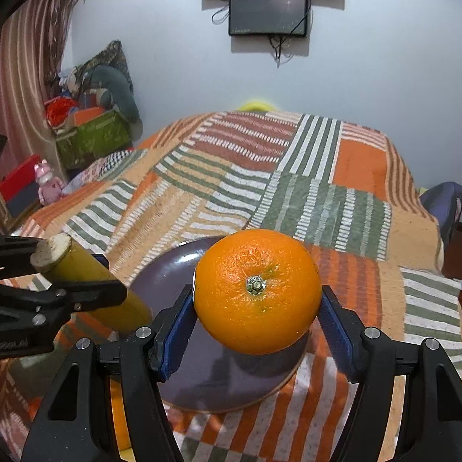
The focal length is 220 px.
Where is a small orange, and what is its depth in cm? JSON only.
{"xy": [257, 286], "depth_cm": 8.8}
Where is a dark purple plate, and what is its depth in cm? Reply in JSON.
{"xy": [215, 379], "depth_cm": 15.4}
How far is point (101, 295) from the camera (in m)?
0.106
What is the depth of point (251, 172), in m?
0.393
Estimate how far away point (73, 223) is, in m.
0.278
